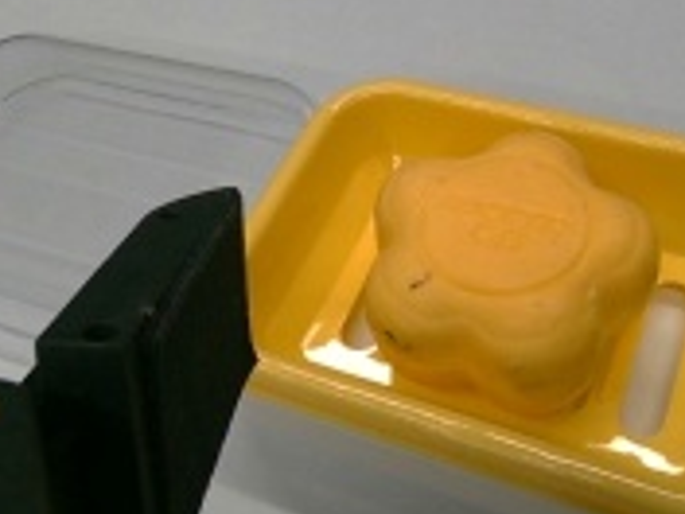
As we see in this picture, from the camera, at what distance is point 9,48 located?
0.324 m

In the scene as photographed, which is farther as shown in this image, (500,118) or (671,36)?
(671,36)

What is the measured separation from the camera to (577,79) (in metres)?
0.262

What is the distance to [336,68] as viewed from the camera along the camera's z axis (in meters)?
0.285

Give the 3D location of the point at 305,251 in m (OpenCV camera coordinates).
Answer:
(-0.009, -0.002, 0.217)

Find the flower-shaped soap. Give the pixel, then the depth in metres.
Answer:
(511, 262), 0.172 metres

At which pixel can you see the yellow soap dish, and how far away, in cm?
(332, 188), 22.4 cm

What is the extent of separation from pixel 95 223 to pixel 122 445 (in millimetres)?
201

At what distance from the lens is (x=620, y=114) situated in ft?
0.823

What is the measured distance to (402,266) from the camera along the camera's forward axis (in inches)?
6.99

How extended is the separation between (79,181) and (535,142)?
15.2 cm

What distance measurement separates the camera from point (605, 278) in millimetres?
170

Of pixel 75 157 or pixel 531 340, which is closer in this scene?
pixel 531 340

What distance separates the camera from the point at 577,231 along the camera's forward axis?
0.570ft

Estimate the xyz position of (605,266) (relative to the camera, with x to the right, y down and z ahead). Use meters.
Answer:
(0.054, 0.002, 0.170)

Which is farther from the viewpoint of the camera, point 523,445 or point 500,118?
point 500,118

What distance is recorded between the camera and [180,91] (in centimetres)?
29.2

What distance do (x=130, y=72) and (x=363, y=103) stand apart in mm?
115

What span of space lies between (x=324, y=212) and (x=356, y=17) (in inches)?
4.20
